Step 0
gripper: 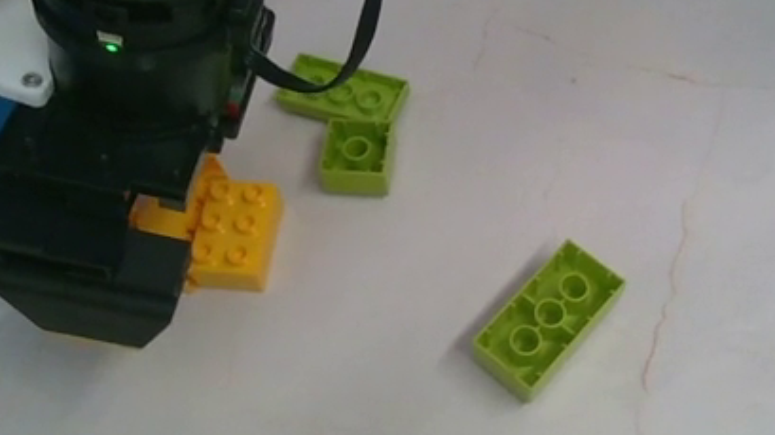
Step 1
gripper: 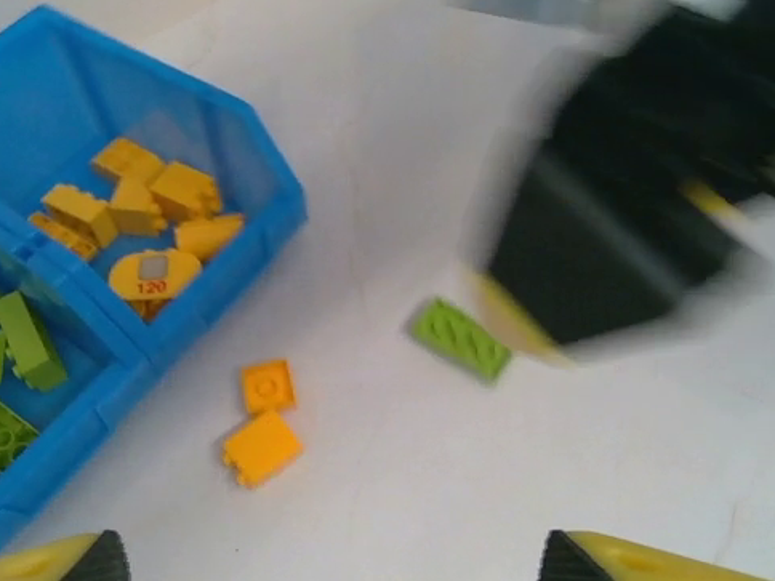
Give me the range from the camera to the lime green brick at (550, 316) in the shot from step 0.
The lime green brick at (550, 316) in the shot from step 0 sits about 31.6 centimeters away.

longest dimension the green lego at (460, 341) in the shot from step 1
I'd guess 6.8 centimeters.

